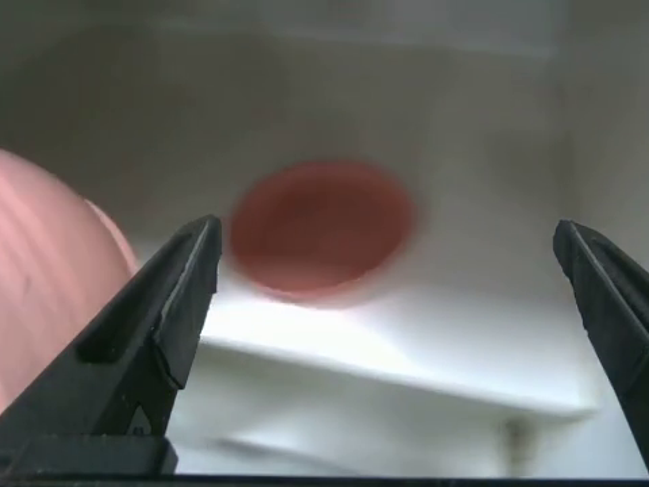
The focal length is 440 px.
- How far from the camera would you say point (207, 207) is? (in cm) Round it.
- 46cm
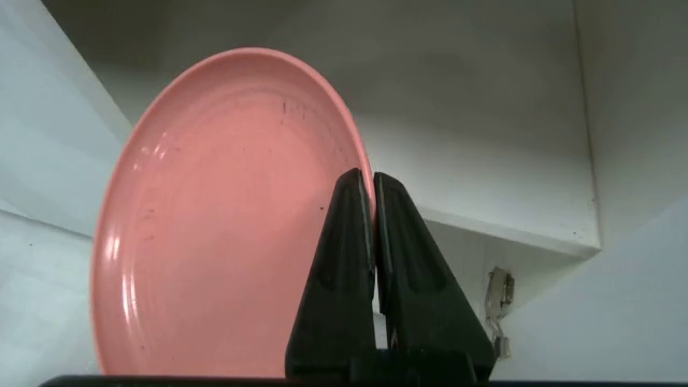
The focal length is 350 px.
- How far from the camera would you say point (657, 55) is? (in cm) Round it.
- 23cm
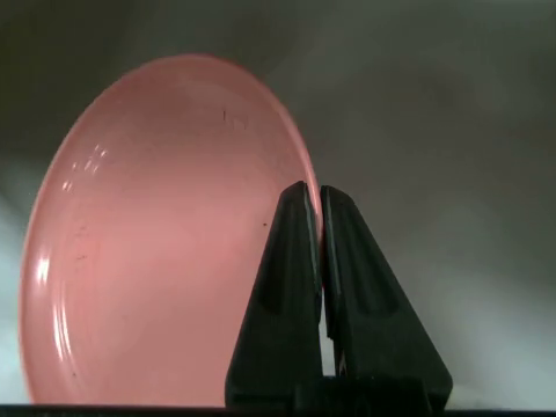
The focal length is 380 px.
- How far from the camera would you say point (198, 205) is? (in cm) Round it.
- 17cm
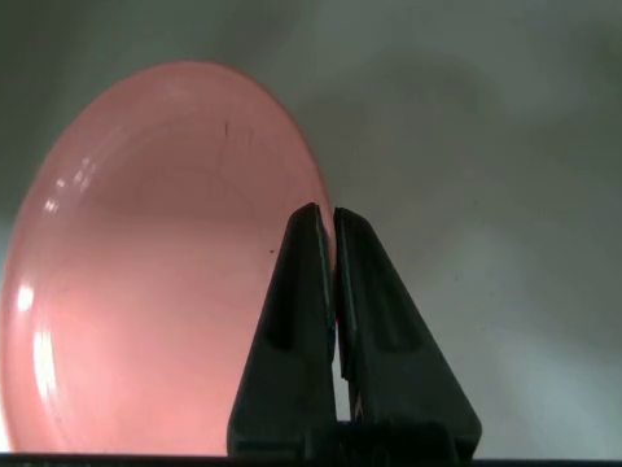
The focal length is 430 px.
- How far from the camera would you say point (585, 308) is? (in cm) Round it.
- 24cm
